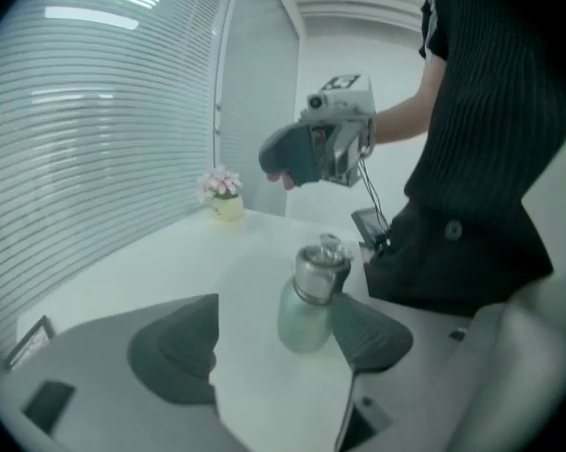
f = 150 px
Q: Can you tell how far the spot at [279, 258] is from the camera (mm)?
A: Its depth is about 351 millimeters.
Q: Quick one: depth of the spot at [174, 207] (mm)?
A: It's 450 millimeters away.
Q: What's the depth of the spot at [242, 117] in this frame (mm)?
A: I'd say 642 millimeters.
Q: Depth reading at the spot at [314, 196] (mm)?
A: Its depth is about 1211 millimeters.
